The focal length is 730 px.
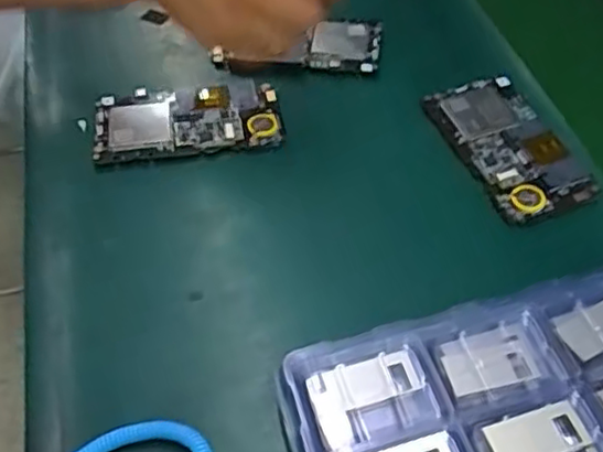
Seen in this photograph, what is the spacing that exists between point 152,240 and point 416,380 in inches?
7.09

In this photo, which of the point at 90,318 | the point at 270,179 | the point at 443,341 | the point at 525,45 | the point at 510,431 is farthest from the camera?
the point at 525,45

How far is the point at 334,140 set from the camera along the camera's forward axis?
19.17 inches

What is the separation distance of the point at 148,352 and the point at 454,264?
18.0 cm

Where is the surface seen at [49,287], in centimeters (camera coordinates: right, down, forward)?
(-14.4, 3.5, 41.7)

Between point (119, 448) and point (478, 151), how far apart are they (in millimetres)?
287

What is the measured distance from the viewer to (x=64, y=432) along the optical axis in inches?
14.60

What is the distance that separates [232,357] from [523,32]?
0.805 m

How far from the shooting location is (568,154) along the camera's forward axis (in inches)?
18.47

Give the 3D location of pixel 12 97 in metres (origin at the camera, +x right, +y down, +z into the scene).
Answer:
(-0.337, -0.150, 0.854)

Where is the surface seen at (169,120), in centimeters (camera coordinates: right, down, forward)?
(-9.1, -7.2, 50.1)

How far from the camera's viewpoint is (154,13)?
59.1 centimetres

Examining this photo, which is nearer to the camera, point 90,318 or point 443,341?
point 443,341

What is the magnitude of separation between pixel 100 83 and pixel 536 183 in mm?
309

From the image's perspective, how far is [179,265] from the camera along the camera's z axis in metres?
0.420

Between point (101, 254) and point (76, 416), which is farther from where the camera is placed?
point (101, 254)

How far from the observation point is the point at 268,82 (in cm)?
52.8

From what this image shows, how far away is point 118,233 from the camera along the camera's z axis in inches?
17.41

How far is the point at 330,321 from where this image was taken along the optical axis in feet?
1.307

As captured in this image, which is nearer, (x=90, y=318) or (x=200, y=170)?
(x=90, y=318)

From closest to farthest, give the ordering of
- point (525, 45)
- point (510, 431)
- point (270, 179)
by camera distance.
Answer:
point (510, 431) → point (270, 179) → point (525, 45)

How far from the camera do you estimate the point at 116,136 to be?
48.8cm

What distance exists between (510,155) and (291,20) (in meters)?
0.166
